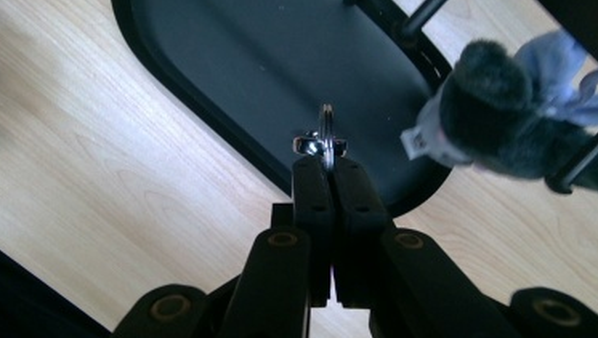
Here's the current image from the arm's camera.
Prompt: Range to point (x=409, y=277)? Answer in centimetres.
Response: 6.1 centimetres, roughly.

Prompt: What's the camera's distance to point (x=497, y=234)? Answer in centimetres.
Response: 30.8 centimetres, roughly.

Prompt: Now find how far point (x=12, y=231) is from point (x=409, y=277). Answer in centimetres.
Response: I get 38.7 centimetres.

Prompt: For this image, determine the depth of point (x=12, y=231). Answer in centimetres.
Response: Somewhere near 31.9 centimetres.

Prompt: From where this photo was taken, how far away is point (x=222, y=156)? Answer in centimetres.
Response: 29.9 centimetres or so.

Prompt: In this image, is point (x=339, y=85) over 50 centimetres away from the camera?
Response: no

